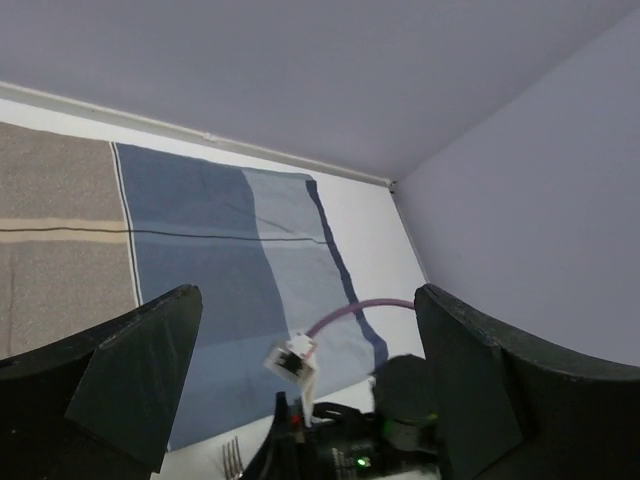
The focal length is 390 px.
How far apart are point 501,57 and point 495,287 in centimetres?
47.4

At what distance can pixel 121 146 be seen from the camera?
553 millimetres

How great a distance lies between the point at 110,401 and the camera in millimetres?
85

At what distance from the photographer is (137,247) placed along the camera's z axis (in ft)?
1.630

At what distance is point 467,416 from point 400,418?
21.2 cm

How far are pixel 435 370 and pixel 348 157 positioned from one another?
2.678 feet

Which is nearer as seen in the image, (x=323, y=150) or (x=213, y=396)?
(x=213, y=396)

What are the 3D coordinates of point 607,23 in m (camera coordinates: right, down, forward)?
(0.538, -0.420, 0.733)

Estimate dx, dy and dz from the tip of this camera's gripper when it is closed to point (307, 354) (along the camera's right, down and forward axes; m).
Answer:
(-0.008, 0.081, 0.200)

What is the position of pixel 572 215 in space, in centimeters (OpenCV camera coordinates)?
(49.8, -6.0, 77.3)

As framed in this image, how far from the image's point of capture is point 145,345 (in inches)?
3.99

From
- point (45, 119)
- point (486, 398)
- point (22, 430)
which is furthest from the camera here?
point (45, 119)

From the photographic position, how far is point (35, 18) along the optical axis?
0.448 metres

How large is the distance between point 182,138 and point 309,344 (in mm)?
450

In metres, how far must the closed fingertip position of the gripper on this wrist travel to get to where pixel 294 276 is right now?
0.506

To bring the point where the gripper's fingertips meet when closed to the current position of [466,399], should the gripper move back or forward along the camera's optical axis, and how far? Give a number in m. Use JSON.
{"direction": "back", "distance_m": 0.053}

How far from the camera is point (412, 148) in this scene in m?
0.945

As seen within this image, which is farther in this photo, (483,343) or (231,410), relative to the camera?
(231,410)

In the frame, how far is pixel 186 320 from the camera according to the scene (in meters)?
0.132

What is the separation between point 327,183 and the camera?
0.849 m

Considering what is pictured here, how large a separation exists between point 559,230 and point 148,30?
31.51 inches

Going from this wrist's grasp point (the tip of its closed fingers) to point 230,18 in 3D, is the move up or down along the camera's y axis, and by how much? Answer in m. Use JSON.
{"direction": "up", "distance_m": 0.318}

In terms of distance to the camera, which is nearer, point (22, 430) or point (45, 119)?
point (22, 430)

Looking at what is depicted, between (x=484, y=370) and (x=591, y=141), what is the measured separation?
2.819 feet

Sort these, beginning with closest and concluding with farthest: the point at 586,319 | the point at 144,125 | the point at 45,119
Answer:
the point at 45,119
the point at 144,125
the point at 586,319

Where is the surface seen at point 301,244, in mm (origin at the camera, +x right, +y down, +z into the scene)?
(-38, -2, 700)

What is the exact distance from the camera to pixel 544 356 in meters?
0.075
